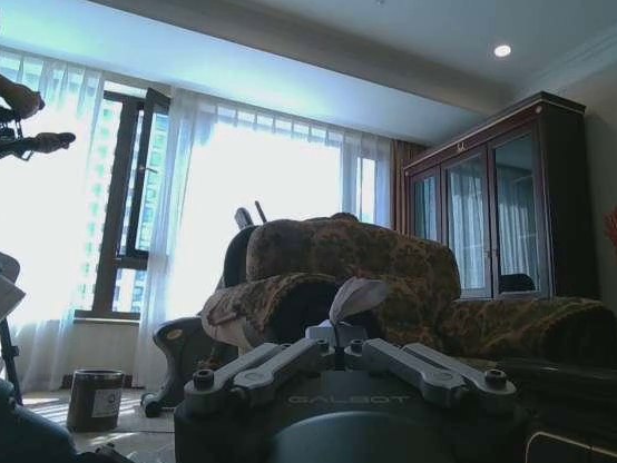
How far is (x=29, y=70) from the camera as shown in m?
3.202

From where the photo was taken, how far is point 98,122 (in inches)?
133.63

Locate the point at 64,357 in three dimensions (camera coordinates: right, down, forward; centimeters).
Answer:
(-167.4, 86.7, 297.3)

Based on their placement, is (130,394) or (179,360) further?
(130,394)

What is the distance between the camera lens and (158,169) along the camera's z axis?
11.426 ft

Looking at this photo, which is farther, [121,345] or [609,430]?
[121,345]

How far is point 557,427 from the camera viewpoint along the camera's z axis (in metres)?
0.619

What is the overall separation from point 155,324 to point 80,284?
2.001ft

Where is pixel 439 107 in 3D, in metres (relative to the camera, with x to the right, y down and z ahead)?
(1.049, -0.997, 3.481)

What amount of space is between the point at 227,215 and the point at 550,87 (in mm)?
2667

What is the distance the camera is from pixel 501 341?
55.99 inches

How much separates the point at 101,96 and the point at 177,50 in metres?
0.839

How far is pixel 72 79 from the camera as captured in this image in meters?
3.303

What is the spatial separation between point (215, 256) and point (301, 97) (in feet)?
4.778

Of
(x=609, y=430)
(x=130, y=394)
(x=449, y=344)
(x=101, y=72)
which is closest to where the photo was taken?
(x=609, y=430)

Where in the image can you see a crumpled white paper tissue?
[352,296]

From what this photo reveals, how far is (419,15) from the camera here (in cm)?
277.0

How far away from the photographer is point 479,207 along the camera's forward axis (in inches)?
127.01
